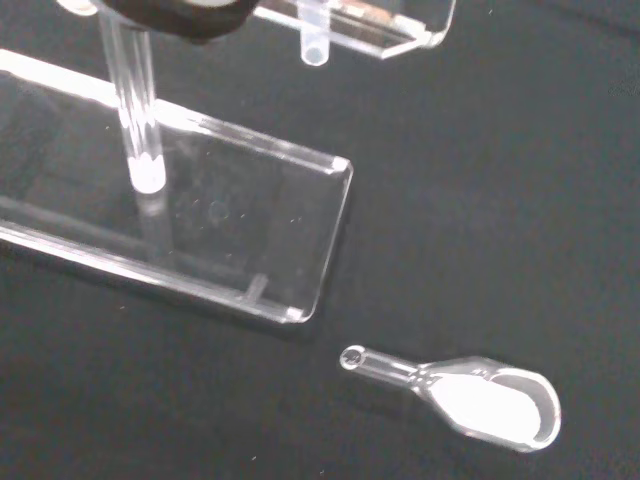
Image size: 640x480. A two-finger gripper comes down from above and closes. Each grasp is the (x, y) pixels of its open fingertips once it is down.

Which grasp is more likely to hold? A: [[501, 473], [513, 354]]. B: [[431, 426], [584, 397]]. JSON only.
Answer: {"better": "A", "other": "slips"}

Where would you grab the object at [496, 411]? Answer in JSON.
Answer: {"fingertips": [[463, 454], [487, 346]]}

